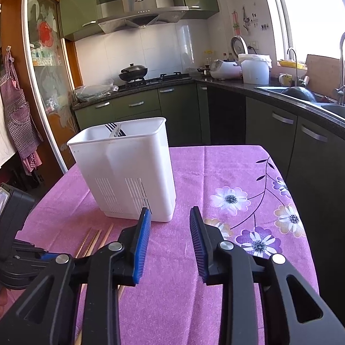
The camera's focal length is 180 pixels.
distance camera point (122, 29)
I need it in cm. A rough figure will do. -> 153 centimeters
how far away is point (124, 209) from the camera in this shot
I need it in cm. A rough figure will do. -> 28 centimeters
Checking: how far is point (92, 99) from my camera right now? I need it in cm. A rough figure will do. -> 153 centimeters
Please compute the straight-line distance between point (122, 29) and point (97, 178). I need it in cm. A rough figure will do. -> 221 centimeters
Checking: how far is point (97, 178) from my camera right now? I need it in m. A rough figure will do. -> 0.25 meters
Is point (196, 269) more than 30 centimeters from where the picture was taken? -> no
